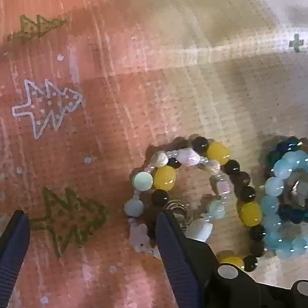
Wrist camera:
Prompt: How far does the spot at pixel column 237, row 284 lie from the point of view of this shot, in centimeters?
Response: roughly 7.2 cm

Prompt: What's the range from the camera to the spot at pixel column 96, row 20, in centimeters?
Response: roughly 17.7 cm

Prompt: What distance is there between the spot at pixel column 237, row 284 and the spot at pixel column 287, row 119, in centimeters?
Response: roughly 14.0 cm

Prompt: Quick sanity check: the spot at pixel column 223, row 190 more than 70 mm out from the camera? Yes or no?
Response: yes

